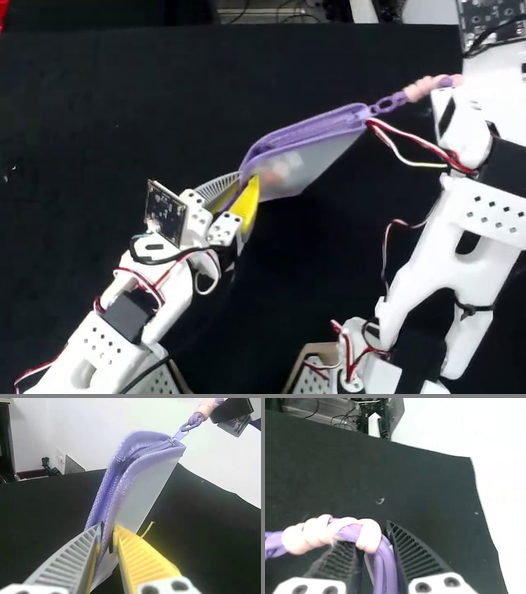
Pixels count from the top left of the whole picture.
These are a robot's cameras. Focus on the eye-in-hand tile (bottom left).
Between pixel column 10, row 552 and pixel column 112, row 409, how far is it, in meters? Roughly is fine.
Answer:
About 0.89 meters apart.
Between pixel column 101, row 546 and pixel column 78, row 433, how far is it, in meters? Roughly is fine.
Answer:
About 1.31 meters apart.
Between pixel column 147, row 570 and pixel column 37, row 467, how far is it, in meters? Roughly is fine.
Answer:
About 1.75 meters apart.
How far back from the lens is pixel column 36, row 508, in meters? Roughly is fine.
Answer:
The depth is 0.39 meters.
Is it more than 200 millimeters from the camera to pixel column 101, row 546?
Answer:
No
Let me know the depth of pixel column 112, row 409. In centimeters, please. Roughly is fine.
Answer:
Roughly 100 centimeters from the viewpoint.
